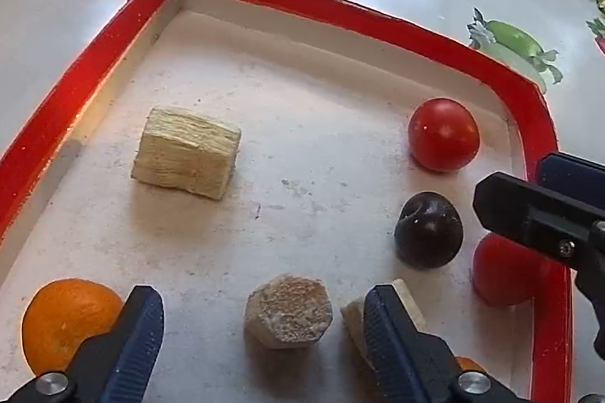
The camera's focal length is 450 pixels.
Consider the tan hexagonal cork-like block at (185, 150). Is the small orange fruit at (71, 311) to its right or its left in the image?
left
To place the small orange fruit at (71, 311) at the tan hexagonal cork-like block at (185, 150), would a person move it down or up in the picture?
up
Would the tan hexagonal cork-like block at (185, 150) be narrow enough for fingers opened to 0.02 m?
no
